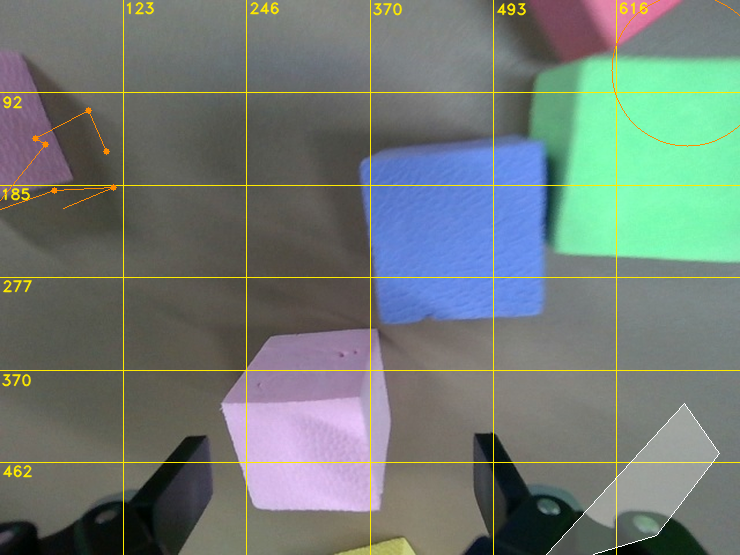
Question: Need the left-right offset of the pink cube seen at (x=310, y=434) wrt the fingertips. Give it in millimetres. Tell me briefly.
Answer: 14mm left, more or less.

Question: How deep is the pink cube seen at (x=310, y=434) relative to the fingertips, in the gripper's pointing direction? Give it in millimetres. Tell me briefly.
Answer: Roughly 17mm.

